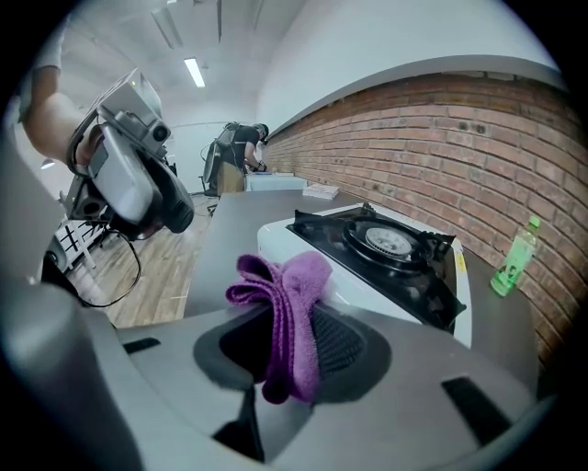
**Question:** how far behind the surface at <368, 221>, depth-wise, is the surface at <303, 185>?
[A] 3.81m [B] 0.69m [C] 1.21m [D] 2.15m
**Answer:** [C] 1.21m

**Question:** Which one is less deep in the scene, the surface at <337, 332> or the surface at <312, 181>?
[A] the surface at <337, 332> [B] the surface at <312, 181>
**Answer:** [A] the surface at <337, 332>

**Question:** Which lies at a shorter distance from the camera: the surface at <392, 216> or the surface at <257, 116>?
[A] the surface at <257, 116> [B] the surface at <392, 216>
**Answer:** [B] the surface at <392, 216>

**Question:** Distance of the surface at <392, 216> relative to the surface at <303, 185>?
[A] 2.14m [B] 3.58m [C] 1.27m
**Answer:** [C] 1.27m

